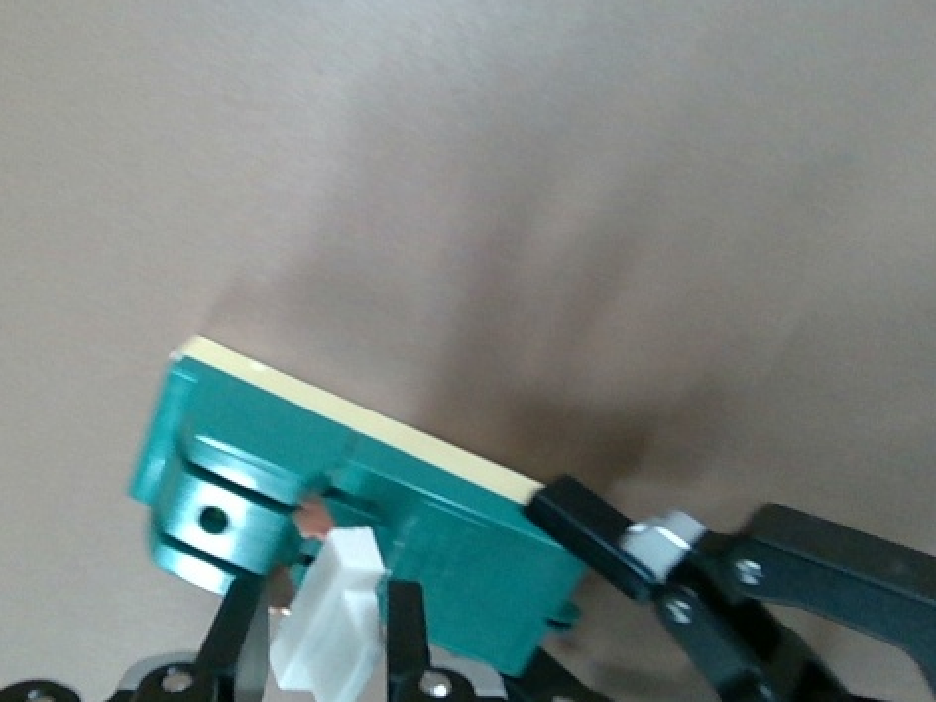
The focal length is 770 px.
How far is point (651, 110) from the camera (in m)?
0.186
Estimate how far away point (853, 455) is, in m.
0.202
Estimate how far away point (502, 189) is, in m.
0.195
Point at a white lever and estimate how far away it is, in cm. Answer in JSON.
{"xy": [332, 619], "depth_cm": 16.1}
